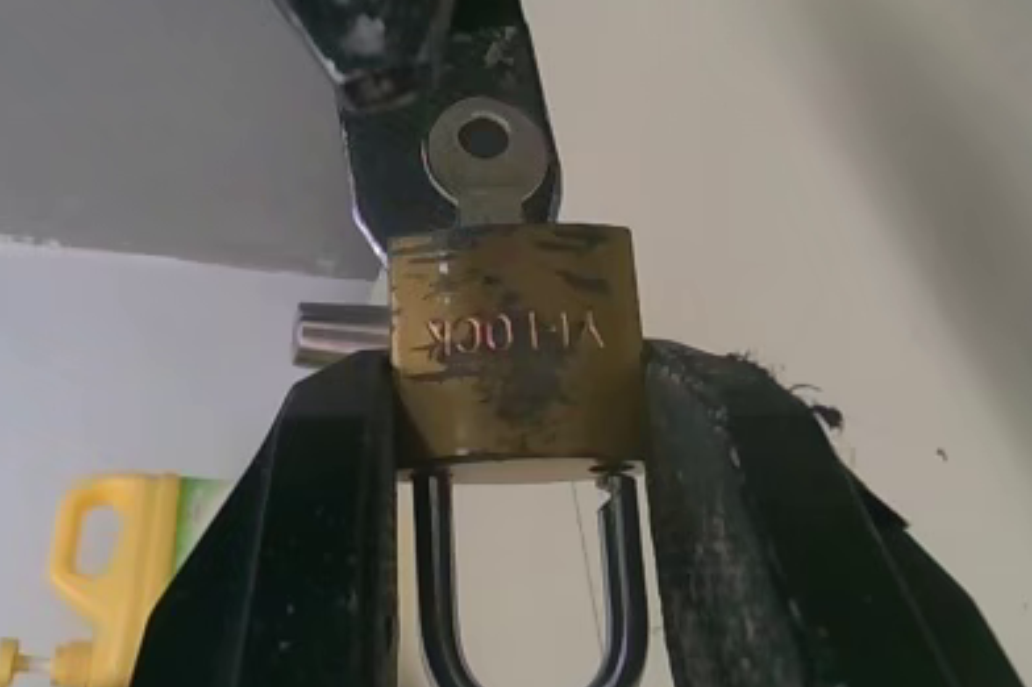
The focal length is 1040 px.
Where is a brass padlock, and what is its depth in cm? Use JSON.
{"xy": [514, 343], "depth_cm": 9.6}
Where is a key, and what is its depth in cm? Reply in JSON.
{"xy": [483, 156], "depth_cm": 11.4}
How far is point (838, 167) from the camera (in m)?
0.248
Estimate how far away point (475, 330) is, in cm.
9.6
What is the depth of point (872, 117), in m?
0.236
